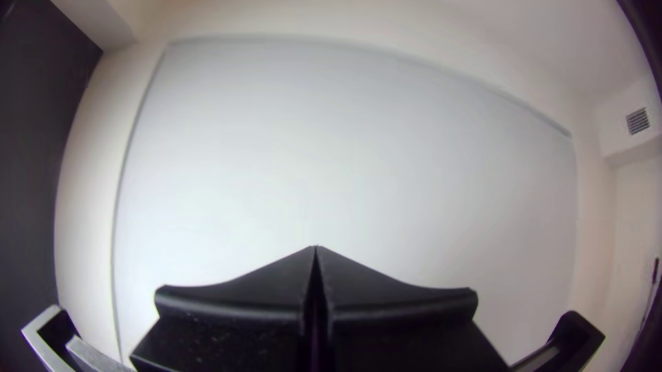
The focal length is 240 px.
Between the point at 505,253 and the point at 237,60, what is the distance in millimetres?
1075

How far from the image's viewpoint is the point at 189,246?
0.593 m

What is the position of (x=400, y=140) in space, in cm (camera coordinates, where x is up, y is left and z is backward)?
(13.8, -24.0, -61.9)

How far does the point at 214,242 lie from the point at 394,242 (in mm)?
475

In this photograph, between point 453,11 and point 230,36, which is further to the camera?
point 230,36

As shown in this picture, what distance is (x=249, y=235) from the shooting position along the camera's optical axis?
0.593m

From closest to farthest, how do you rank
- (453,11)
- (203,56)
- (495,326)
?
(453,11)
(495,326)
(203,56)

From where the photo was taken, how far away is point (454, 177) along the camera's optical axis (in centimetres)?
59.6

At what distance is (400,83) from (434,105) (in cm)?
12.4

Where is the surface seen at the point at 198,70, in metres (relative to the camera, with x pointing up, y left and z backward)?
(0.422, 0.407, -0.687)

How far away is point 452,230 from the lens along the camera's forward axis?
0.571 meters

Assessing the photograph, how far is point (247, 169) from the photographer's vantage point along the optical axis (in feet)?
2.044

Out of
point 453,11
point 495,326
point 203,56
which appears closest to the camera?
point 453,11

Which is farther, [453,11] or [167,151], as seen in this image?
[167,151]

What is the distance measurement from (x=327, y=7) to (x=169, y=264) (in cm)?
90.2

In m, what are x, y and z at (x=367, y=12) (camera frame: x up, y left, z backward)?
(0.532, -0.160, -0.550)

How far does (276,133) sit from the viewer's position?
63.7 cm

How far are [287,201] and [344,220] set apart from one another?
15.3cm

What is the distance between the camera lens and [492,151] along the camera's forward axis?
1.974 feet

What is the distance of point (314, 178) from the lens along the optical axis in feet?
2.010

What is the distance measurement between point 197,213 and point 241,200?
0.140 m

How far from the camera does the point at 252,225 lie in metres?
0.597
